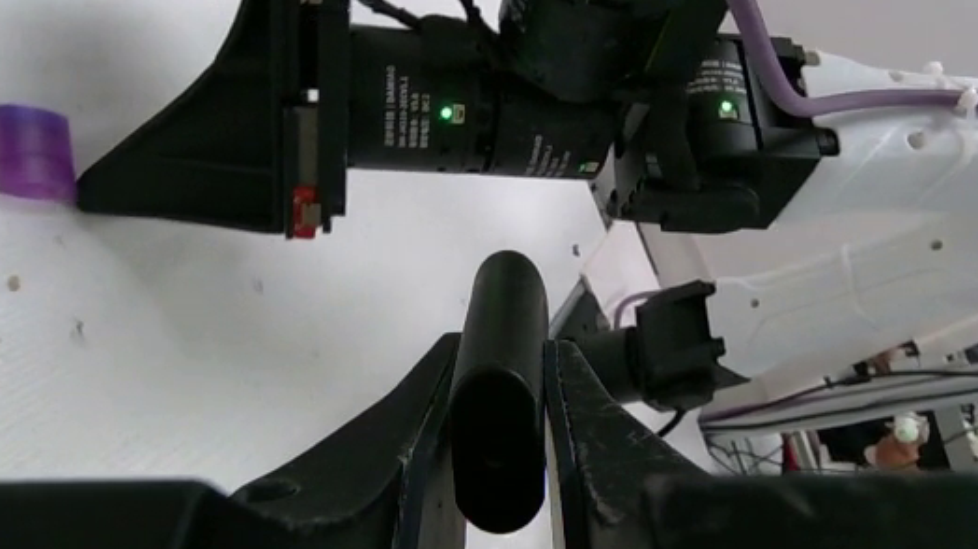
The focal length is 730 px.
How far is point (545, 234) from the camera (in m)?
0.654
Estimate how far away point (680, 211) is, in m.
0.292
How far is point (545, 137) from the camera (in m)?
0.284
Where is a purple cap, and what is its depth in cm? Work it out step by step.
Pixel: (32, 163)
Opposite edges: (32, 107), (32, 198)
Span in the image = 198 - 107 = 91 px
Real span ~ 3.4 cm
Distance from the camera = focal length * real span / span in the image = 730 * 3.4 / 91 = 27.3 cm
